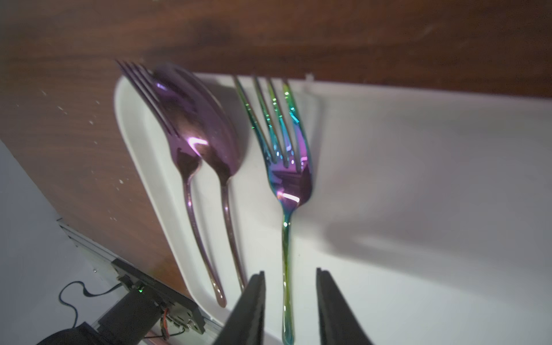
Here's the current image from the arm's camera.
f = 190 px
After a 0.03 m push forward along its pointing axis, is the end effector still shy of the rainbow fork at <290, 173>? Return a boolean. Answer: false
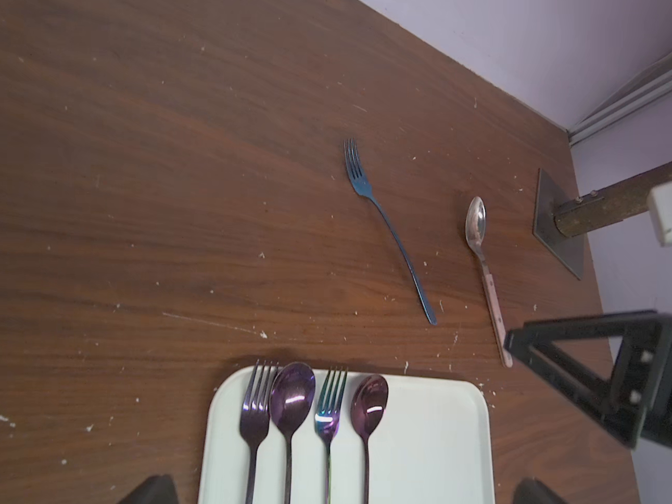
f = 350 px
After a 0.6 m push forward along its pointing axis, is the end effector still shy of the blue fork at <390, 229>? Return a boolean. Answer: false
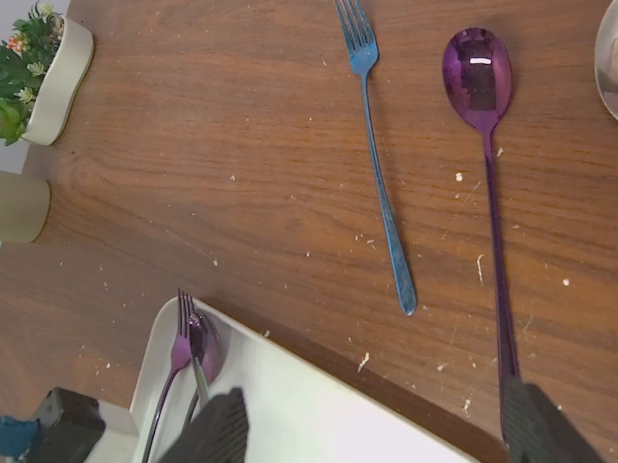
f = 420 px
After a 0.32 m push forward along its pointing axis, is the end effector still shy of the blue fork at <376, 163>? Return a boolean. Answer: false
